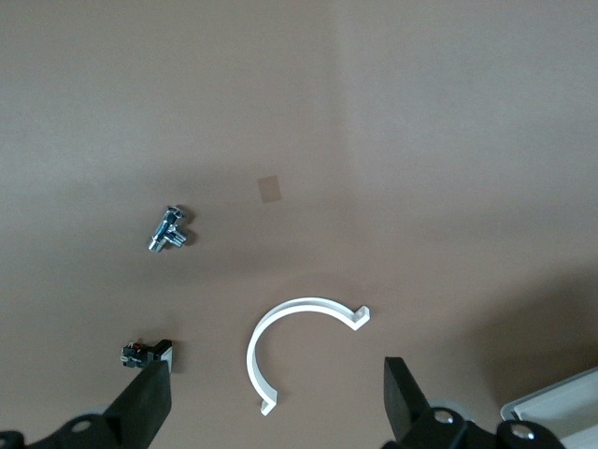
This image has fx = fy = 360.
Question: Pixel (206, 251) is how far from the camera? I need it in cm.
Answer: 44.8

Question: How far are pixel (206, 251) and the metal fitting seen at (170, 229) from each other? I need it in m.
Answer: 0.051

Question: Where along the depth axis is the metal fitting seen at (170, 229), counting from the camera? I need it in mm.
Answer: 429

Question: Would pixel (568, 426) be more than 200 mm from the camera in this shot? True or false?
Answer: True.

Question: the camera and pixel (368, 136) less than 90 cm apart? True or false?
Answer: True.

